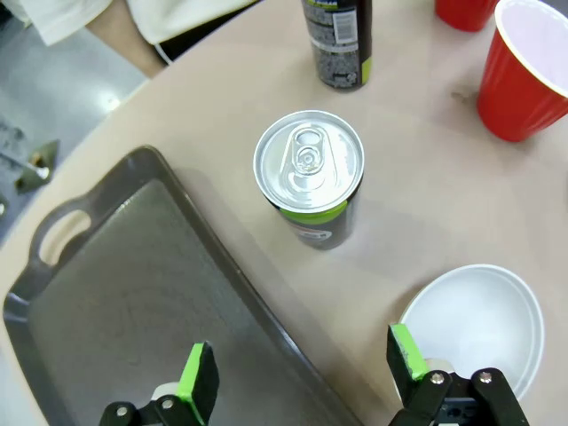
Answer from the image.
- How far off is the surface at (39,274) from whoever took this picture? (in m) No need to be exact. Answer in JSON.
- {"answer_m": 0.25}
- Length of the straight line joining the surface at (67,333) and the surface at (513,264)? (in m) No need to be exact. Answer in JSON.
- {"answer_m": 0.39}
- I want to know how far the surface at (492,131) is from the camera. (in m) No need to be exact. Answer in JSON.
- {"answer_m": 0.24}
- Depth estimate for the surface at (513,264), please. (in m) No need to be exact. Answer in JSON.
- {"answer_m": 0.22}
- Kindly provide the distance between the surface at (280,320) and the surface at (39,274). (in m) No need to be exact. Answer in JSON.
- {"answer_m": 0.23}
